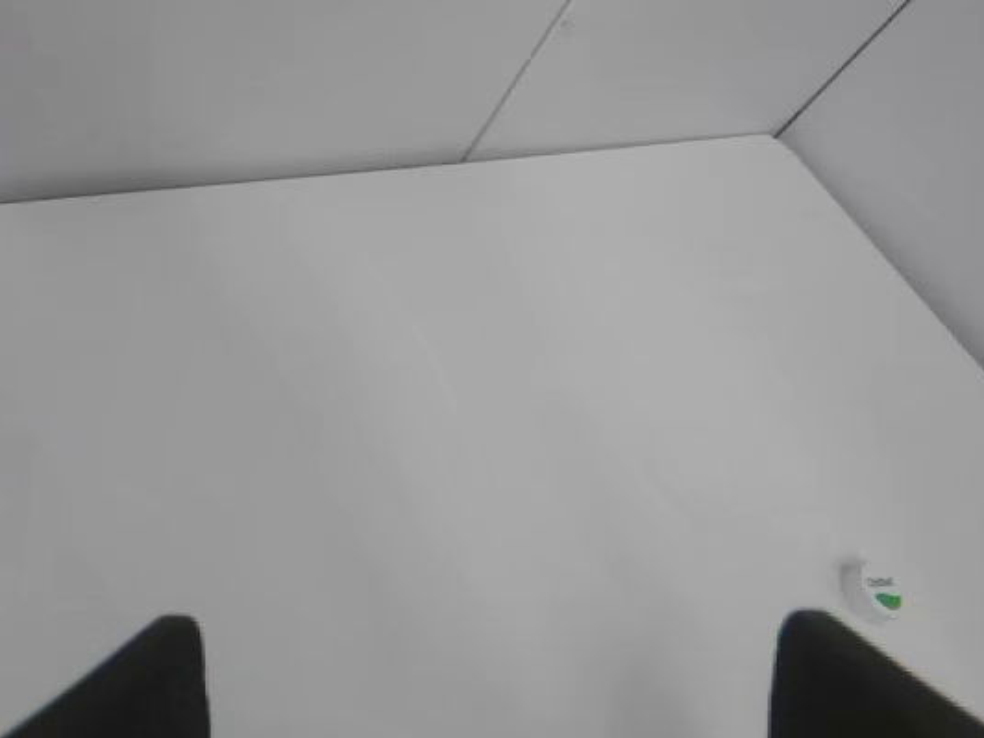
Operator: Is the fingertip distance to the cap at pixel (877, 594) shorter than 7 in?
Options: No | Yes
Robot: No
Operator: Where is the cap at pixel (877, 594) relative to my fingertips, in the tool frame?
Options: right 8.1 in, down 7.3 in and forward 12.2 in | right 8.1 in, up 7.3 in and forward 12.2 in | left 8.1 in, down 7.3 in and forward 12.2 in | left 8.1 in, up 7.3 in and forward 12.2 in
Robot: right 8.1 in, down 7.3 in and forward 12.2 in
